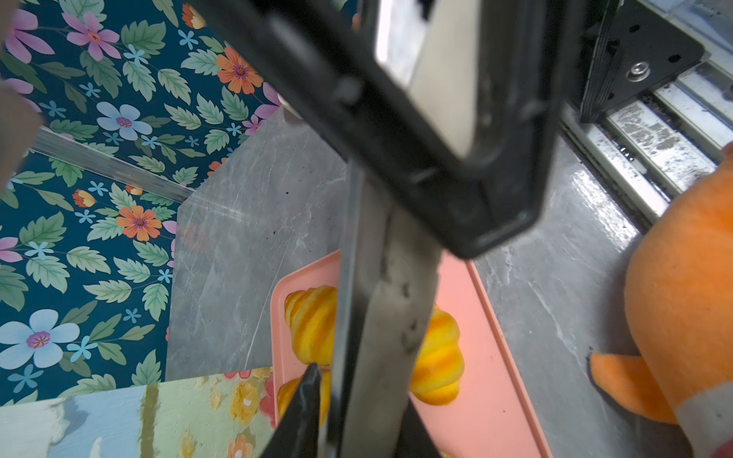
The correct sideways move for the gripper to line up with the tray at (487, 423) is to the right.
to line up with the gripper, the glossy golden croissant at (309, 306) should go in the frame to the right.
The vertical direction in the picture that takes the glossy golden croissant at (309, 306) to the tray at (487, 423) is down.
